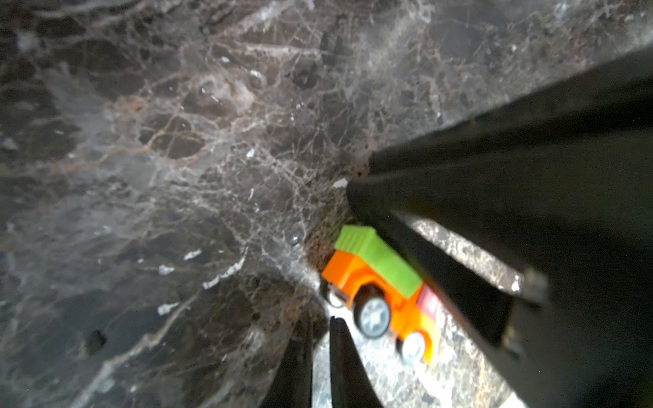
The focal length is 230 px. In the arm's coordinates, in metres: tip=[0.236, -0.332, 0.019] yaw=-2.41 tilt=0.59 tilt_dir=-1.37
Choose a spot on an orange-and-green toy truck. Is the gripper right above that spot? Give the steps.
Orange-and-green toy truck: at (375, 284)
Spot straight below the gripper: (317, 321)
Gap right in the image: about 0.015 m
Gap up in the image: about 0.021 m
Image right, in the arm's axes = (cos(yaw), sin(yaw)) = (cos(-2.41), sin(-2.41)) = (-0.744, -0.668)
Image up, in the arm's axes = (-sin(yaw), cos(yaw)) = (0.668, -0.744)
Move = gap right * image right + gap up * image up = 0.015 * (-0.744, -0.668) + 0.021 * (0.668, -0.744) = (0.003, -0.026) m
Target = tip + move = (0.236, -0.332) + (0.003, -0.026) = (0.239, -0.358) m
Distance to move = sqrt(0.003^2 + (-0.026)^2) = 0.026 m
Lined up (within 0.02 m)? 0.026 >= 0.02, so no
